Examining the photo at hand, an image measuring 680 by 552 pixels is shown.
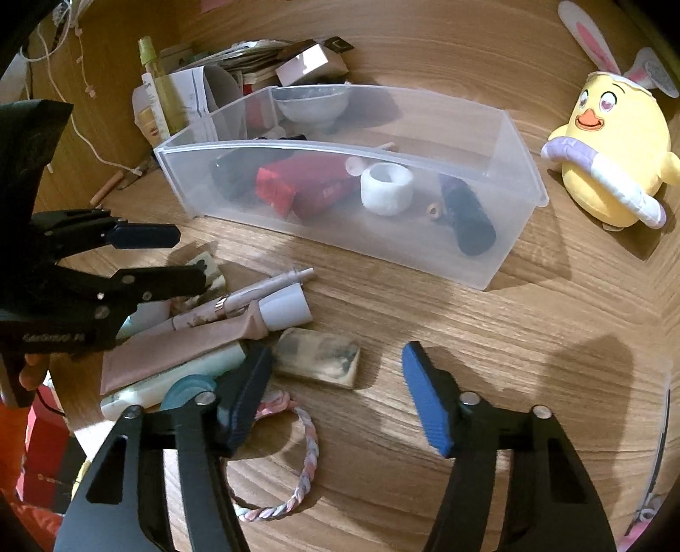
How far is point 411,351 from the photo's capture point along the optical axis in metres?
0.102

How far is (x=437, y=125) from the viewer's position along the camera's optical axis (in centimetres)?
20.3

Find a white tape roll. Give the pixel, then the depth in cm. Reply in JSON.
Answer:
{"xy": [386, 187], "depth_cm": 11.5}

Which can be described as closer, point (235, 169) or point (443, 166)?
point (443, 166)

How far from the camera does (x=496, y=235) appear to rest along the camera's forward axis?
0.108m

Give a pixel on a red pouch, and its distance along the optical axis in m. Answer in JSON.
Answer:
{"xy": [305, 187], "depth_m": 0.138}

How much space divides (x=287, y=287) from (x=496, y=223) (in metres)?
0.109

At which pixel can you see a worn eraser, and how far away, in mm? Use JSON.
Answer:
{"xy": [318, 356], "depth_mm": 118}

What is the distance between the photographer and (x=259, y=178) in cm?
14.5

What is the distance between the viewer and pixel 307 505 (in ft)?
0.275

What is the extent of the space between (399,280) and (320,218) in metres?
0.060

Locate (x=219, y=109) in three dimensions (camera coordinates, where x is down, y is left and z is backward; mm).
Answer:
(-164, 110, -192)

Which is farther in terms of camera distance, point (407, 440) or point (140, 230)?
point (140, 230)

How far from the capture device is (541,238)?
16.5 centimetres

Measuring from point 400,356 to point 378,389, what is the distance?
0.066 feet

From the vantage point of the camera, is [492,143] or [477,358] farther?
[492,143]

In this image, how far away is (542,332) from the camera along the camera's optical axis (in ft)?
0.394

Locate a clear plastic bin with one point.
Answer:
(501, 254)

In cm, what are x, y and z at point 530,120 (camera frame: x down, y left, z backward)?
(-21.6, -26.1, -22.7)

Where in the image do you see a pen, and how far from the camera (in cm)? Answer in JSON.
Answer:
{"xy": [255, 293], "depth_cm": 14.6}

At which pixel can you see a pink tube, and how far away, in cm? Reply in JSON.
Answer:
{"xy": [179, 343], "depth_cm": 12.2}

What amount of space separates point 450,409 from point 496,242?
8.5cm

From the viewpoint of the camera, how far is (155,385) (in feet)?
0.350
